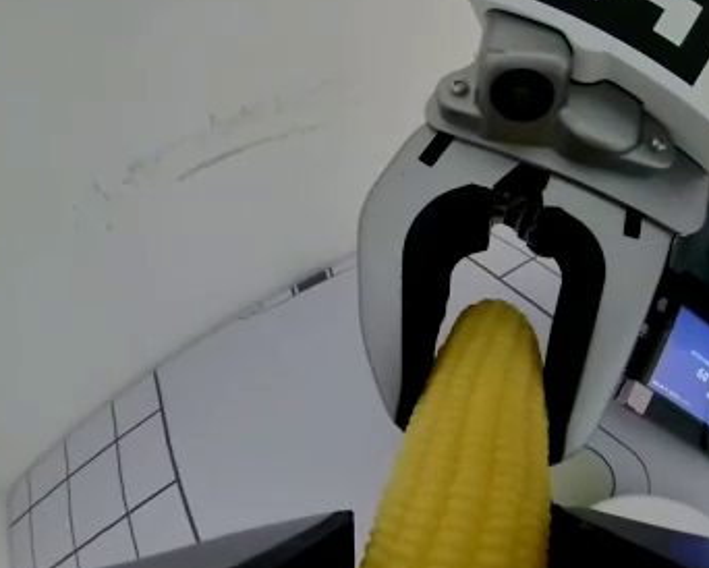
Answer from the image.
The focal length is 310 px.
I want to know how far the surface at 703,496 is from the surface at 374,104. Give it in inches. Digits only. 15.7
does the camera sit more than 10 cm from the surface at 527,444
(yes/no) No.
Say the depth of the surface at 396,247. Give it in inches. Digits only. 4.5
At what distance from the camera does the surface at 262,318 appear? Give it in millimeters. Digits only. 294
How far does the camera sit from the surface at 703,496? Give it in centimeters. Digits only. 8.5
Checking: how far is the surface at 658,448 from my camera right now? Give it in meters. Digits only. 0.121
